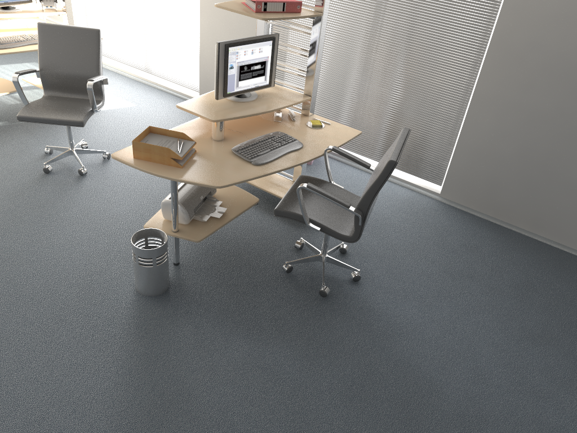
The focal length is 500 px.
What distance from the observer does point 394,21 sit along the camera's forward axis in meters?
4.02

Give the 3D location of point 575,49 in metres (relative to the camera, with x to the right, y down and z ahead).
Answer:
(1.93, -1.12, 3.36)

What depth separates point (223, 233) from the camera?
3666 millimetres

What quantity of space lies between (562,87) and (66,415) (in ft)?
12.1

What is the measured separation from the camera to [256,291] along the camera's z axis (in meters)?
3.21

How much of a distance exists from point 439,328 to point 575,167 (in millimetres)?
1678

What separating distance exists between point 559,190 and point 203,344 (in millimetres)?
2882

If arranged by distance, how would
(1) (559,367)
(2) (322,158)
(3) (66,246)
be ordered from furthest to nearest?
1. (2) (322,158)
2. (3) (66,246)
3. (1) (559,367)

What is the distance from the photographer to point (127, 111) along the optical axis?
520 centimetres

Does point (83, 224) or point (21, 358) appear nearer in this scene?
point (21, 358)

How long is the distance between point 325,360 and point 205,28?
144 inches

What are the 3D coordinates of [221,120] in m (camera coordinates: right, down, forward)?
(-0.43, -0.61, 3.18)

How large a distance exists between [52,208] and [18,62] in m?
3.28

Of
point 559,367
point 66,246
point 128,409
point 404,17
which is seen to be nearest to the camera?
point 128,409

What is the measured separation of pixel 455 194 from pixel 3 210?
11.7ft

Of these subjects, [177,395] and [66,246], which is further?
[66,246]

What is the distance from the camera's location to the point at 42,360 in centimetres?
261

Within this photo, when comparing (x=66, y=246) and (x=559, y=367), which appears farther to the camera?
(x=66, y=246)

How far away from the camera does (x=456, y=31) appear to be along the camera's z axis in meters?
3.79

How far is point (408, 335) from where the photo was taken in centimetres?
303

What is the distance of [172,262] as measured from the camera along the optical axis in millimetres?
3350

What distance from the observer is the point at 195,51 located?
17.5 feet

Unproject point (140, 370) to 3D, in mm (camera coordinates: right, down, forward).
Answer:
(-778, 808, 2630)
